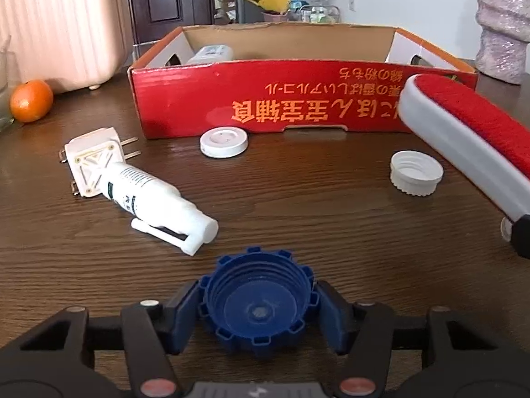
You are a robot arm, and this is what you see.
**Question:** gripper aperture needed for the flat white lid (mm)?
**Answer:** 41

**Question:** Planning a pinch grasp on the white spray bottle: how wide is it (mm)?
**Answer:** 34

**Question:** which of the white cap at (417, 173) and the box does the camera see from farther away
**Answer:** box

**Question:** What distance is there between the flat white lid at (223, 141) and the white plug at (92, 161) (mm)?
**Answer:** 108

